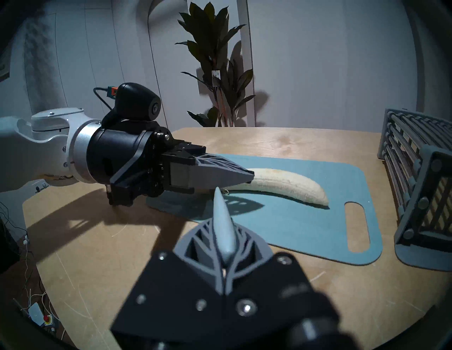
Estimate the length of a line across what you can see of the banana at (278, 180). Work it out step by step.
True size ≈ 2.9 cm
Edges: (277, 194), (280, 170)
Apparent size = √((280 − 277)² + (194 − 170)²) = 24 px
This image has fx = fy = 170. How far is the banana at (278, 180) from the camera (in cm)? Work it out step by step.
Distance from the camera = focal length × true size / apparent size = 170 × 2.9 / 24 = 20.5 cm
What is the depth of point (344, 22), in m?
0.95
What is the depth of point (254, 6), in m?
1.22
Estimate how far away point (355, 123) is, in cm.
116.8
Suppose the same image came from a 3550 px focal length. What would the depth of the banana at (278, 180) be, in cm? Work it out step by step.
Distance from the camera = focal length × true size / apparent size = 3550 × 2.9 / 24 = 429.0 cm
